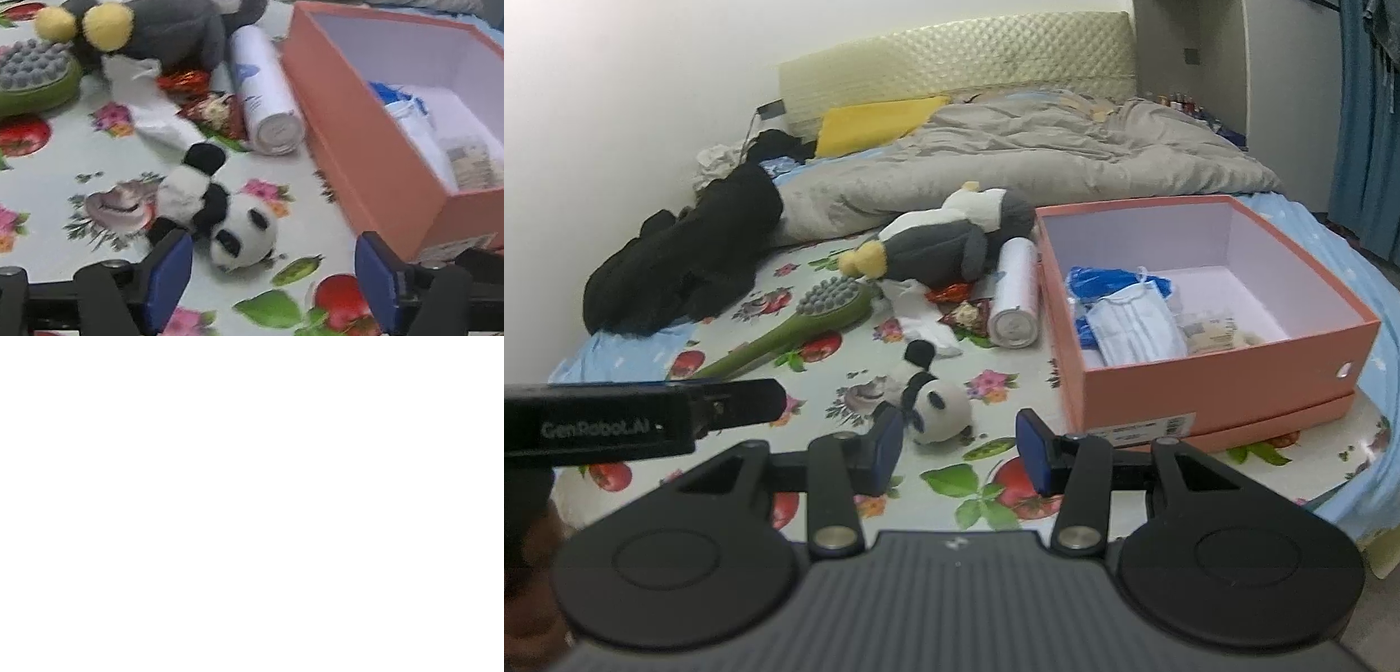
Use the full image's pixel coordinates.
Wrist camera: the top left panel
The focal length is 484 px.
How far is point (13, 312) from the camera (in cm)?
7.5
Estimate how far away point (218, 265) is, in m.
0.366
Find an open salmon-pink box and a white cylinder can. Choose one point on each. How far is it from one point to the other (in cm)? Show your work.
Open salmon-pink box: pixel (452, 112), depth ~ 68.7 cm
White cylinder can: pixel (263, 88), depth ~ 52.3 cm
Difference in the image plane ~ 27.8 cm
Depth difference = 68.7 - 52.3 = 16.4 cm
Distance = sqrt(difference in the image plane**2 + depth difference**2) = sqrt(27.8**2 + 16.4**2) = 32.3 cm
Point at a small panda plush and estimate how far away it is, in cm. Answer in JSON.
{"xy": [220, 208], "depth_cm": 36.8}
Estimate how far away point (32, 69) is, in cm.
45.7
